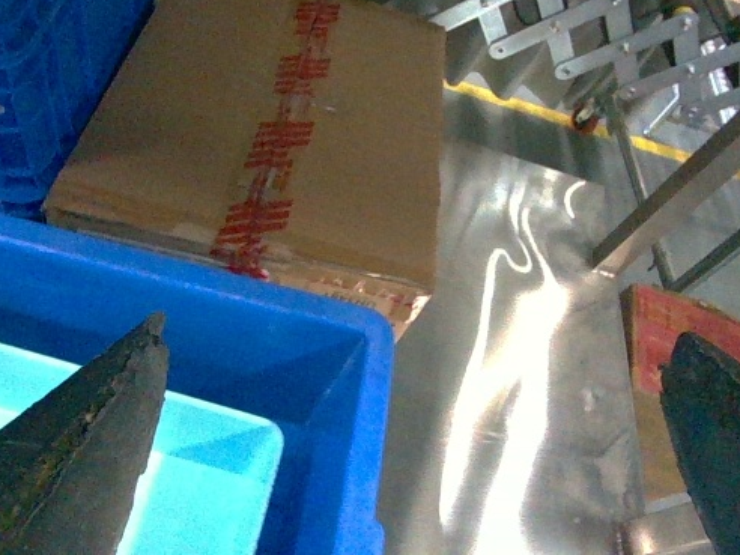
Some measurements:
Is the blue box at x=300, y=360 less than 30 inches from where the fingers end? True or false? true
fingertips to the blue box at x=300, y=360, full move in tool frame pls left 2.0 inches / down 8.2 inches / forward 8.1 inches
